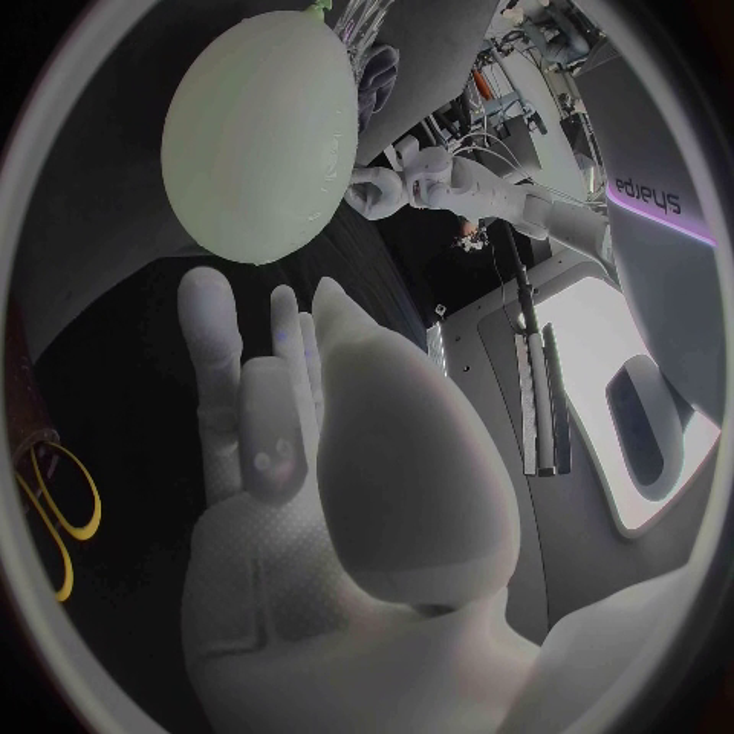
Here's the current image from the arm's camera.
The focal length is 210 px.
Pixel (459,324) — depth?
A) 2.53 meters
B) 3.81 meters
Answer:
A
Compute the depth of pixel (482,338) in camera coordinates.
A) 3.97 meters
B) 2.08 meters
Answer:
B
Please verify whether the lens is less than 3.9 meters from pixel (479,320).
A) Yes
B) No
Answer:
A
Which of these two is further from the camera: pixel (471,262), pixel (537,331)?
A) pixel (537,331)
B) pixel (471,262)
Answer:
B
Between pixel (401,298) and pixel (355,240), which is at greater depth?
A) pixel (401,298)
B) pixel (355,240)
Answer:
A
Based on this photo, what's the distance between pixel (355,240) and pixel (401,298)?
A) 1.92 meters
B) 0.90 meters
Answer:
B
